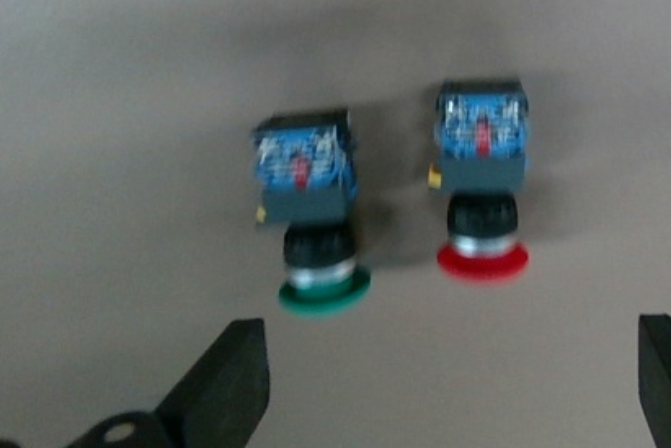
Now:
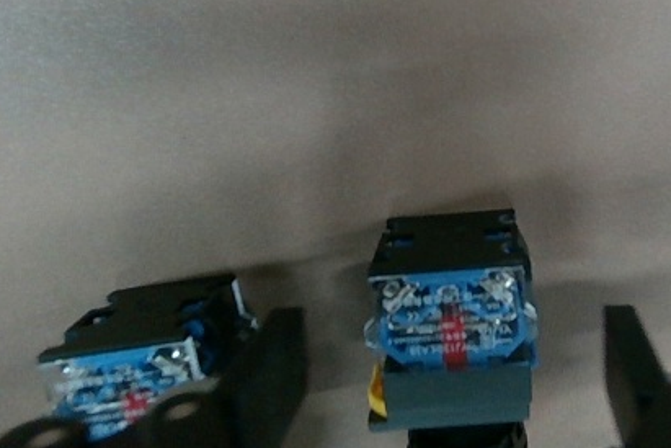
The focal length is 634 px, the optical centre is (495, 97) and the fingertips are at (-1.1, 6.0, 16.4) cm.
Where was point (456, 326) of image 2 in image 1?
[485, 133]
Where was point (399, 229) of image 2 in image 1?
[452, 83]
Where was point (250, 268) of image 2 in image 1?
[358, 104]
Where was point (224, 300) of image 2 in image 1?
[343, 120]
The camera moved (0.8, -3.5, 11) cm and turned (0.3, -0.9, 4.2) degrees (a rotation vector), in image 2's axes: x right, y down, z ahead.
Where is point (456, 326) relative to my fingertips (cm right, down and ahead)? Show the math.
Same point in image 1: (485, 133)
Lens distortion: small
With the camera's turn undone = (485, 133) rotated by (-0.3, 0.9, -4.2) degrees = (498, 137)
Parallax in y = 137 - 326 = -189 px
Pixels from centre = 137 - 97 = 40 px
Depth = (focal length · move down - pixels from centre · move ahead) / parallax = (634 · (-3.5) - 40 · 11) / (-189) = (-2219 - 440) / (-189) = -2659 / (-189) = 14.1 cm
Right of the camera = (x - centre x) · depth / focal length = (456 - 495) · 14.1 / 634 = -0.9 cm
Down from the camera = (y - centre y) · depth / focal length = (326 - 97) · 14.1 / 634 = 5.1 cm
From the fingertips = (right, down, depth) - fingertips = (-0.9, 5.1, 14.1) - (-1.1, 6.0, 16.4) = (0.2, -0.9, -2.3) cm
Between the fingers? maybe
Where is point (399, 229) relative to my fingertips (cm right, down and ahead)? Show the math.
Same point in image 1: (452, 83)
Lens distortion: small
With the camera's turn undone = (452, 83) rotated by (-0.3, 0.9, -4.2) degrees = (461, 89)
Parallax in y = 89 - 229 = -140 px
Pixels from centre = 89 - 97 = -8 px
Depth = (focal length · move down - pixels from centre · move ahead) / parallax = (634 · (-3.5) - (-8) · 11) / (-140) = (-2219 - (-88)) / (-140) = -2131 / (-140) = 15.2 cm
Right of the camera = (x - centre x) · depth / focal length = (399 - 495) · 15.2 / 634 = -2.3 cm
Down from the camera = (y - centre y) · depth / focal length = (229 - 97) · 15.2 / 634 = 3.2 cm
From the fingertips = (right, down, depth) - fingertips = (-2.3, 3.2, 15.2) - (-1.1, 6.0, 16.4) = (-1.2, -2.8, -1.2) cm
Between the fingers? no
